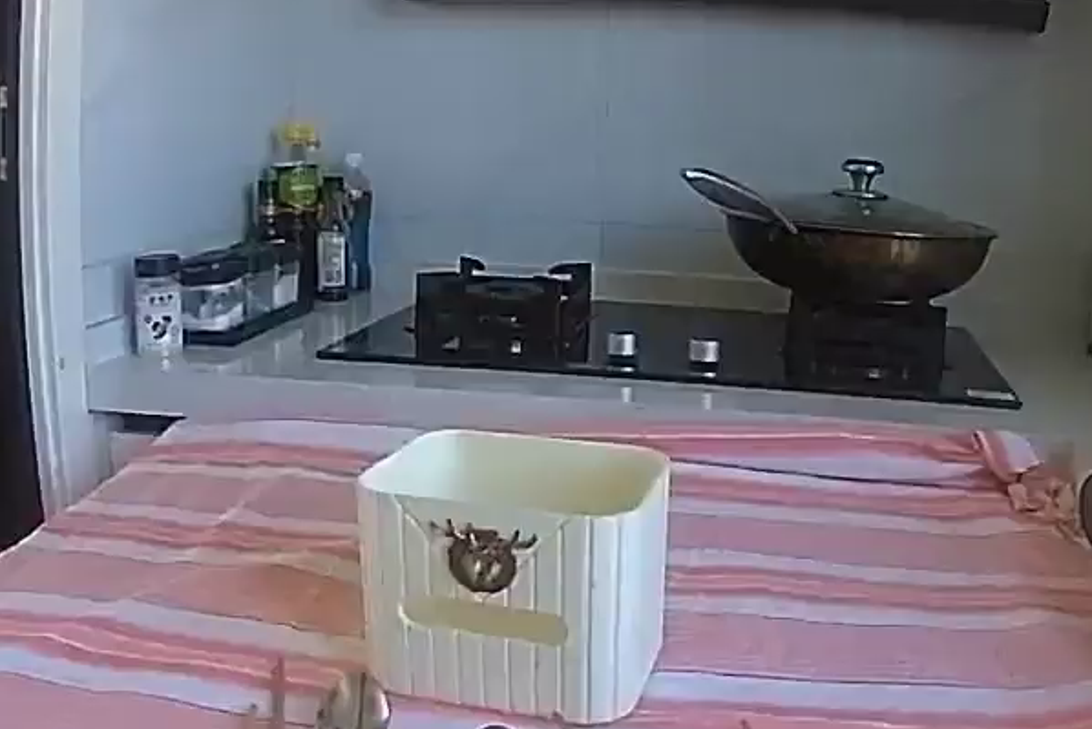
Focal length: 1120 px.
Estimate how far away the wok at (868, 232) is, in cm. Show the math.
True size ≈ 30.2 cm
Edge pixels: (729, 232), (992, 232)
Apparent size = 992 - 729 = 263 px
Depth = focal length · true size / apparent size = 1120 · 30.2 / 263 = 128.6 cm
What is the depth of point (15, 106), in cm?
95.7
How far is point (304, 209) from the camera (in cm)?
148.8
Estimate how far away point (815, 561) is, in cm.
85.7
